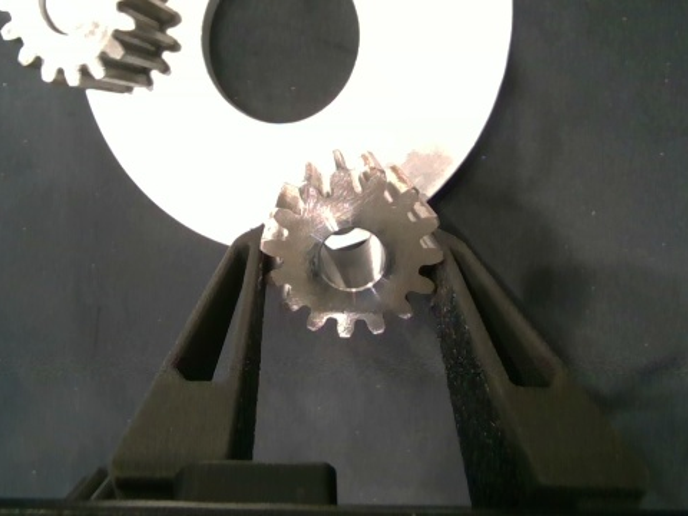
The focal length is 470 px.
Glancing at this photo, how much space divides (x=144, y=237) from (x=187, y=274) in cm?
2.2

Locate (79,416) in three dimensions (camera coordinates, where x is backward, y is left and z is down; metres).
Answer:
(-0.195, 0.116, 0.070)

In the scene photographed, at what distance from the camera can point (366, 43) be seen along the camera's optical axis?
0.468 feet

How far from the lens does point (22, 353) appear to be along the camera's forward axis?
0.190m

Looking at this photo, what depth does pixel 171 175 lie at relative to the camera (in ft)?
0.509

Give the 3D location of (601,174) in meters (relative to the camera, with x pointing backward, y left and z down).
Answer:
(-0.156, -0.082, -0.027)

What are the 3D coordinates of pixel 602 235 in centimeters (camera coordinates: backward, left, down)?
(-16.1, -8.5, -0.7)

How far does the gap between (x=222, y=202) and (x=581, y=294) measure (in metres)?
0.127

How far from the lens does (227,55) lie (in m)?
0.153

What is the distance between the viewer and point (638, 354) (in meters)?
0.170

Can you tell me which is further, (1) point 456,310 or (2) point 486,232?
(2) point 486,232

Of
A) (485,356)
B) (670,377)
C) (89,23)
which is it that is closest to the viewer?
(485,356)

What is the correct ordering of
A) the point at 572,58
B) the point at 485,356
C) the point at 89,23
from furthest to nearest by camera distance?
the point at 572,58 → the point at 89,23 → the point at 485,356

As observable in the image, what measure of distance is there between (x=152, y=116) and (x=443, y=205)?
102 millimetres

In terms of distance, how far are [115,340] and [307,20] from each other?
0.142 meters

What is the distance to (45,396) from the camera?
194 mm

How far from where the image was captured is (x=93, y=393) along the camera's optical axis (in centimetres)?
19.1

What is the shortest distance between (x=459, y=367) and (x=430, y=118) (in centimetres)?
8.0

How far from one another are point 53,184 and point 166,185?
52mm

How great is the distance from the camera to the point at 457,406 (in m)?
0.099

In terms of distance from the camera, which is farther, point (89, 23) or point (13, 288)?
point (13, 288)

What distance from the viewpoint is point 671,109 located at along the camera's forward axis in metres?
0.150

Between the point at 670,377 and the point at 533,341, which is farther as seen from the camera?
the point at 670,377
